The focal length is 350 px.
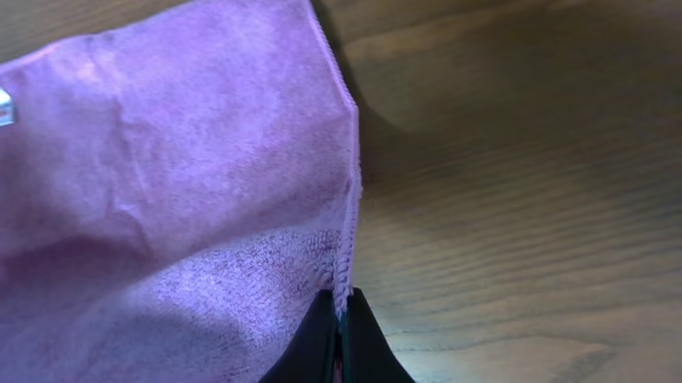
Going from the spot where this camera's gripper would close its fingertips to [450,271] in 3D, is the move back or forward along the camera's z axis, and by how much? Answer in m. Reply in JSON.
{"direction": "forward", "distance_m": 0.091}

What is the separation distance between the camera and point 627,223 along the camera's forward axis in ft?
0.569

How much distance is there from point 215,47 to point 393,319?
0.200m

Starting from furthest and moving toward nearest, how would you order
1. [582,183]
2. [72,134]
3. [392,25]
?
1. [72,134]
2. [392,25]
3. [582,183]

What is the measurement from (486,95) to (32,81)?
312 mm

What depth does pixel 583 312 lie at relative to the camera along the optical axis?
0.172 meters

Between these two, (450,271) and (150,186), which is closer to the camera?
(450,271)

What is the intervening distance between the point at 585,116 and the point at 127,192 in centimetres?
27.9

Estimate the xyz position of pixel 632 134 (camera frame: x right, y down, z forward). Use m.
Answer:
(0.153, -0.029, 0.178)

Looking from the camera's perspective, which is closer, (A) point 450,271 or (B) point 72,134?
(A) point 450,271

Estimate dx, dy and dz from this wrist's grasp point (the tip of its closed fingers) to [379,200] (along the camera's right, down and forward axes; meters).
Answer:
(0.024, -0.029, 0.103)

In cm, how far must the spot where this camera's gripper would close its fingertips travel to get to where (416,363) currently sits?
11.3

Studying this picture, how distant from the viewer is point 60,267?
230mm

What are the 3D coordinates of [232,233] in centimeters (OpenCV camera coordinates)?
(-6.5, 2.7, 21.5)

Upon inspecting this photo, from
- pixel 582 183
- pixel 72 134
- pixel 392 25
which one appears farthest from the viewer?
pixel 72 134

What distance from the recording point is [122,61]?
9.28 inches

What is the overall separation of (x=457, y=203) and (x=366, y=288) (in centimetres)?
6.9

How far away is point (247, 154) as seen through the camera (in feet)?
0.715

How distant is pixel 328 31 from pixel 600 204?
182 millimetres

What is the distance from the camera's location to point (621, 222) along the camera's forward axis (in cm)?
17.4

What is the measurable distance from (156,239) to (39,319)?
9.3cm

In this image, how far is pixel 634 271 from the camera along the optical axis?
17.0cm

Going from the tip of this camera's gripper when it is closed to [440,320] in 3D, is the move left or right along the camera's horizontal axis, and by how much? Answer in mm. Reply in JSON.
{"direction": "right", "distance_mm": 55}

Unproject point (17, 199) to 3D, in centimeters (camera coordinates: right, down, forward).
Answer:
(-22.4, 0.7, 24.0)

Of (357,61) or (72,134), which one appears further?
(72,134)

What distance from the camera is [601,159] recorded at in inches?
7.06

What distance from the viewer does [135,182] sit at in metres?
0.227
